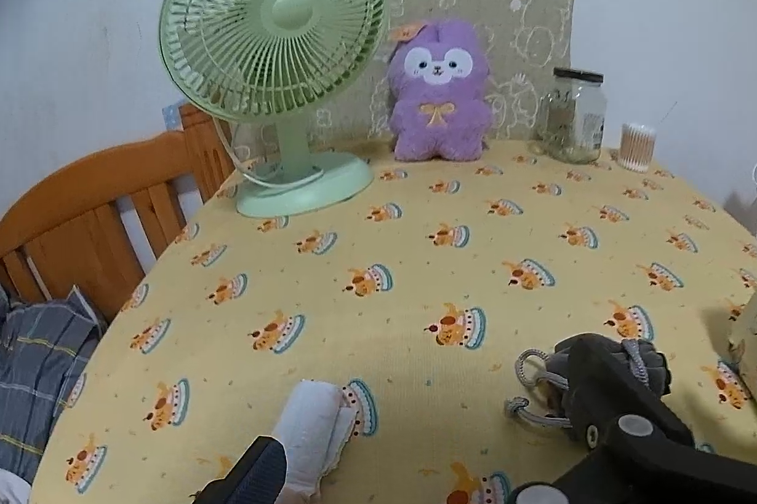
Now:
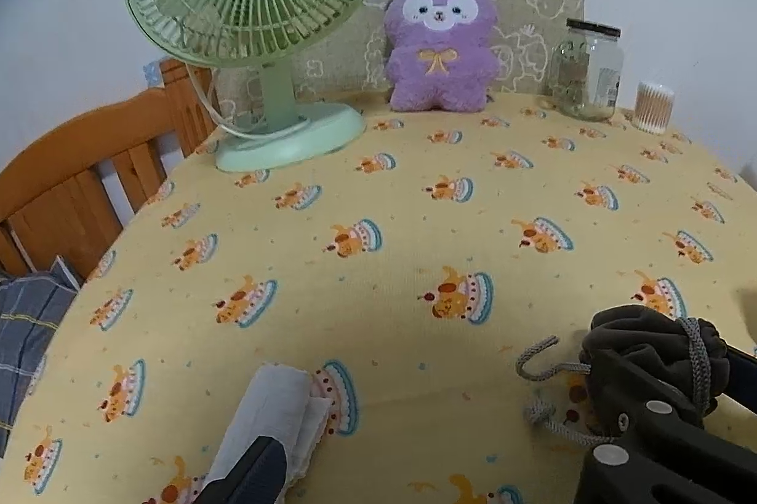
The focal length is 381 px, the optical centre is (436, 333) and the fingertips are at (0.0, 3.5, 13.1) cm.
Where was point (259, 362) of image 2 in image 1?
[296, 379]
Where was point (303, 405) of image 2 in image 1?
[335, 411]
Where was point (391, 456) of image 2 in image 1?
[404, 451]
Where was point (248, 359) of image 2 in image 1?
[284, 378]
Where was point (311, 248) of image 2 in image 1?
[332, 288]
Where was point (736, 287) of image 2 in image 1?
[702, 309]
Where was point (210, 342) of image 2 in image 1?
[249, 364]
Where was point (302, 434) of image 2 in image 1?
[334, 434]
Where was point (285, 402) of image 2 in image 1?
[321, 409]
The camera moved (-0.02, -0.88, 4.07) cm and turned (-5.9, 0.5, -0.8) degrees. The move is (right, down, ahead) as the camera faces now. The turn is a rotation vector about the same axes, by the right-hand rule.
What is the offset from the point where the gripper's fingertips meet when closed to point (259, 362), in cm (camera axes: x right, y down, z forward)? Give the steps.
Same point in image 1: (296, 379)
Lens distortion: too large to triangulate
Depth by eye ≈ 16.3 cm
Right of the camera ≈ -8.2 cm
Down from the camera ≈ 1.3 cm
From the fingertips = (right, down, depth) − fingertips = (-8.2, 1.3, 16.3) − (0.0, 3.5, 13.1) = (-8.2, -2.2, 3.2) cm
Is that point where the fingertips would close? no
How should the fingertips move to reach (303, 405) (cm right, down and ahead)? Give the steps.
Same point in image 1: (335, 411)
Lens distortion: small
Without the rotation = (335, 411) rotated by (5.9, -0.5, 0.8) degrees = (332, 370)
Disparity in y = 370 − 405 = -35 px
Pixels from centre = 370 − 333 = 37 px
Depth = (focal length × move down − pixels from centre × move ahead) / disparity = (381 × (-0.88) − 37 × 4.07) / (-35) = (-335.28 − 150.59) / (-35) = -485.87 / (-35) = 13.9 cm
Right of the camera ≈ -5.1 cm
Down from the camera ≈ 2.8 cm
From the fingertips = (right, down, depth) − fingertips = (-5.1, 2.8, 13.9) − (0.0, 3.5, 13.1) = (-5.1, -0.7, 0.8) cm
Is that point where the fingertips would close? no
